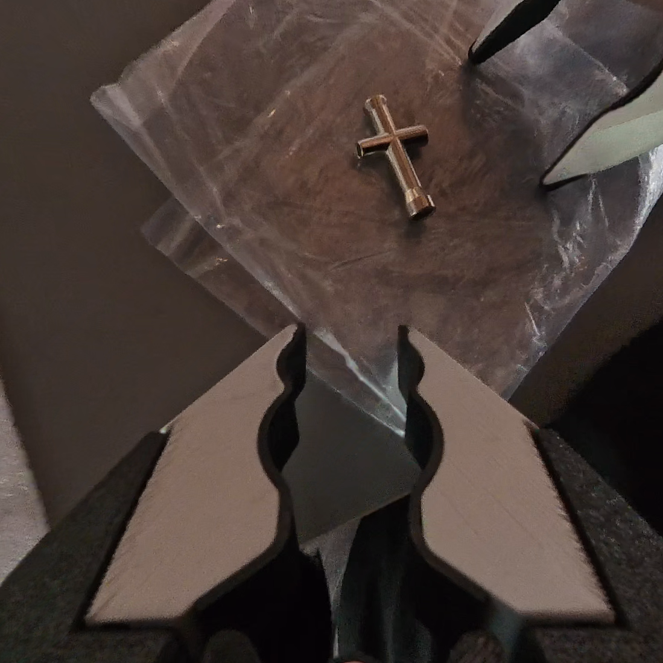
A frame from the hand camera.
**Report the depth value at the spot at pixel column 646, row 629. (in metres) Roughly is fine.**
0.06 m

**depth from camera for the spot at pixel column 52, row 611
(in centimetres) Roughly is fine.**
6 cm

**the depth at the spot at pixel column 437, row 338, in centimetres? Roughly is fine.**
16 cm

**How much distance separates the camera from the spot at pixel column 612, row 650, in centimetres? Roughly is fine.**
5 cm

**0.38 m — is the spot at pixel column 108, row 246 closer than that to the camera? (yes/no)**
Yes

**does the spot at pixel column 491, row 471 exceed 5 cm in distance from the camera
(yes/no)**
Yes

